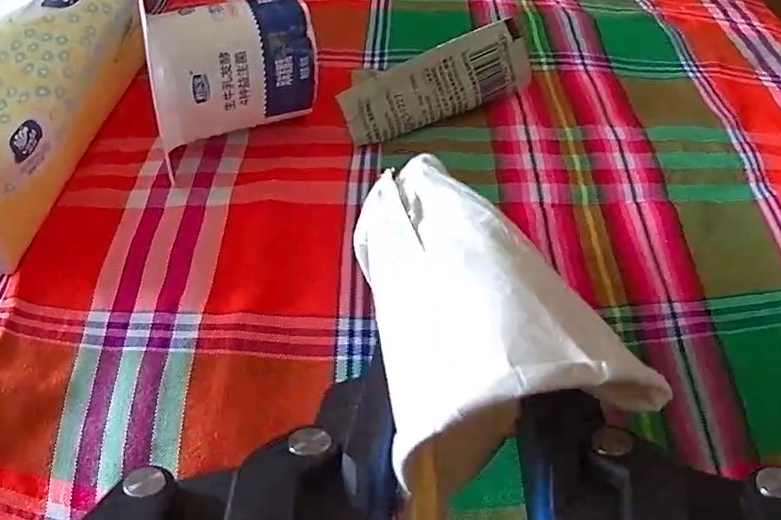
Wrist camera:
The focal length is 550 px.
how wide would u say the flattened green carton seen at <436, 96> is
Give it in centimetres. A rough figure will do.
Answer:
3 cm
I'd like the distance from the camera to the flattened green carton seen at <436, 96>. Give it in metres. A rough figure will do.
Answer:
0.20 m
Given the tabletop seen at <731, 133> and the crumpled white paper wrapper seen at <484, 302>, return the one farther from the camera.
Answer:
the tabletop
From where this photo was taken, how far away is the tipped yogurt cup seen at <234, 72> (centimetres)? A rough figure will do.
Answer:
17 cm
